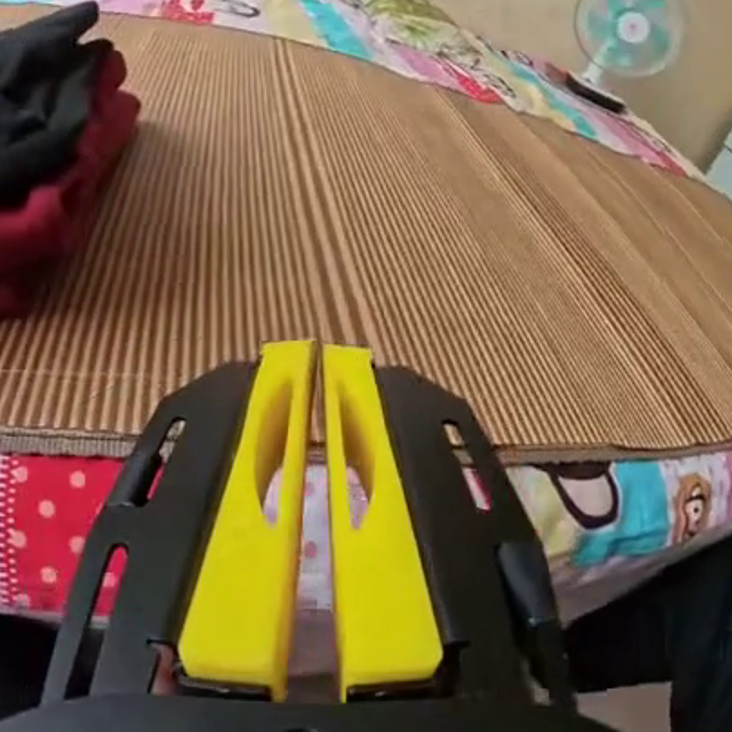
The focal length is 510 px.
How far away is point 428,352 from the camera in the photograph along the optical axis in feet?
1.404

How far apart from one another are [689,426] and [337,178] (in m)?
0.503

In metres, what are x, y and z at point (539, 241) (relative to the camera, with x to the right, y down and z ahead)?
(0.239, -0.169, 0.671)

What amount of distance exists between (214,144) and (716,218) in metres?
1.369

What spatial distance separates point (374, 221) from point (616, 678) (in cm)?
80.2

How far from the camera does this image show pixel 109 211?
424mm

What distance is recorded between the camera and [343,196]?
0.567m

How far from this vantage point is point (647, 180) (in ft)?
4.004

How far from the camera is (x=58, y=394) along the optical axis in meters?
0.287

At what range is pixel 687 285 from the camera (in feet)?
2.660

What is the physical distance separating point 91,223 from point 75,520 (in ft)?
0.907

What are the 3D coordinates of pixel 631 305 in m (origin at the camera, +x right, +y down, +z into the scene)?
(0.364, -0.082, 0.648)

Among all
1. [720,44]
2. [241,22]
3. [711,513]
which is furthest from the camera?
[720,44]

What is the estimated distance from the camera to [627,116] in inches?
71.37

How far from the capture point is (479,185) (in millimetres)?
738

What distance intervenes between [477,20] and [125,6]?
150.4cm

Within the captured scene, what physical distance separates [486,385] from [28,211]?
1.240 feet

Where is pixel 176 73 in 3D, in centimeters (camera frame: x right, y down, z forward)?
(-29.0, -45.9, 68.7)

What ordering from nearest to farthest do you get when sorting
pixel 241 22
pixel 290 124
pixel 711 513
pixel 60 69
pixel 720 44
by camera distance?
pixel 60 69, pixel 711 513, pixel 290 124, pixel 241 22, pixel 720 44

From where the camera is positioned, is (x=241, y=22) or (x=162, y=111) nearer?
(x=162, y=111)

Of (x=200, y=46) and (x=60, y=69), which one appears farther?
(x=200, y=46)

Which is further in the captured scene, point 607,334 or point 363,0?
point 363,0

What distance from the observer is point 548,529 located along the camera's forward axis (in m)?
0.371
